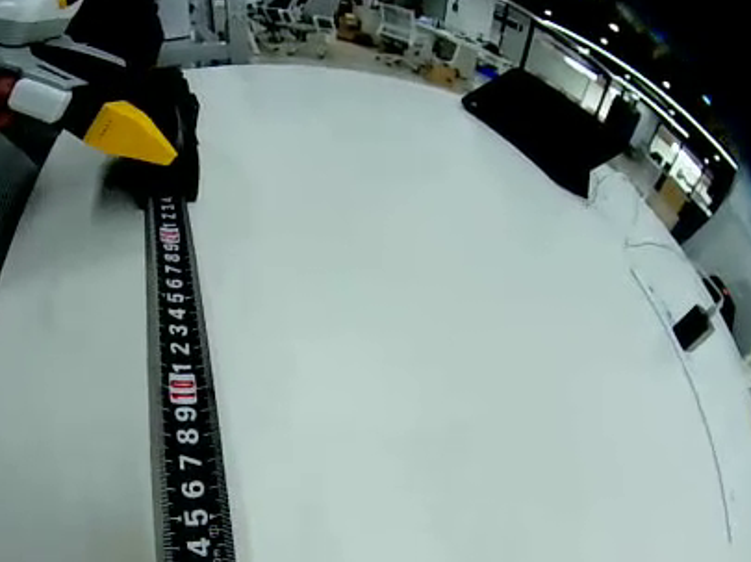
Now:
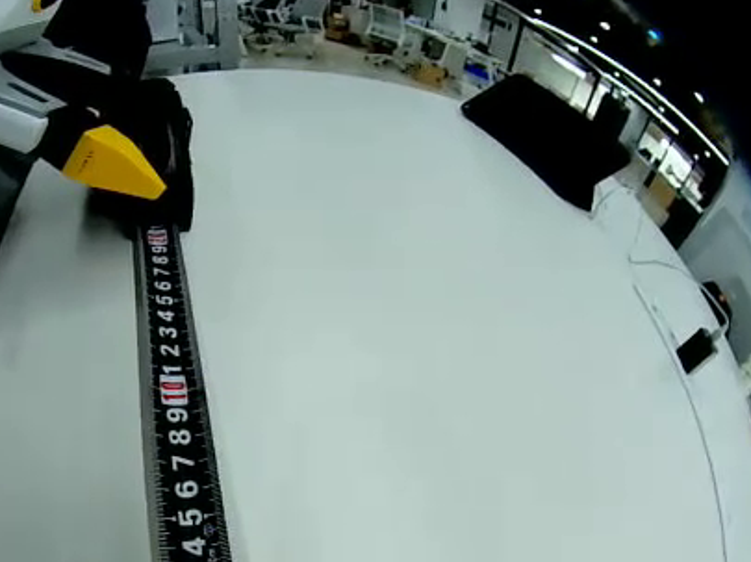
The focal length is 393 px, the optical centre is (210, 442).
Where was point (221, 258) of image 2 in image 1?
[225, 225]
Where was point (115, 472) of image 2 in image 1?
[121, 400]
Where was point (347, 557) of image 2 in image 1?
[338, 482]
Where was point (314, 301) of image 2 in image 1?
[309, 261]
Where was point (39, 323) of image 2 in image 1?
[57, 279]
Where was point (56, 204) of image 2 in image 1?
[74, 179]
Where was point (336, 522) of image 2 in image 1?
[327, 448]
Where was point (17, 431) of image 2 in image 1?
[31, 368]
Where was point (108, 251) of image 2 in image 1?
[121, 219]
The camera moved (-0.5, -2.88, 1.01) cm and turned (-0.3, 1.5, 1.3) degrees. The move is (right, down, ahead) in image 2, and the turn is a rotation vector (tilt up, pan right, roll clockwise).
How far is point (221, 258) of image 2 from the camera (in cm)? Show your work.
Match in image 1: (225, 225)
Lens distortion: too large to triangulate
Depth ≈ 18.7 cm
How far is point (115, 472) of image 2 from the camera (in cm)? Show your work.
Match in image 1: (121, 400)
Lens distortion: small
With the camera's turn undone = (121, 400) rotated by (0.3, -1.5, -1.3) degrees = (109, 400)
Disparity in y = 400 - 472 = -72 px
Pixels from centre = 400 - 442 = -42 px
Depth = (focal length · move down - pixels from centre · move ahead) / disparity = (393 · (-2.88) - (-42) · 1.01) / (-72) = (-1131.84 - (-42.42)) / (-72) = -1089.42 / (-72) = 15.1 cm
